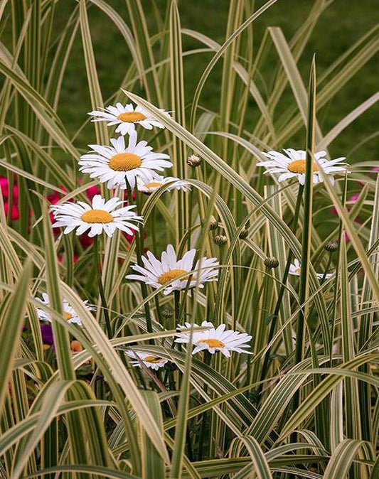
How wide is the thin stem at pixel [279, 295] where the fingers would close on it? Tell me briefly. Looks like 0.3 centimeters.
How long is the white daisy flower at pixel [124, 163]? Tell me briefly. close to 6.6 centimeters
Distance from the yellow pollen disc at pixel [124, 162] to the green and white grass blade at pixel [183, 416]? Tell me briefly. I'd say 21.8 centimeters.
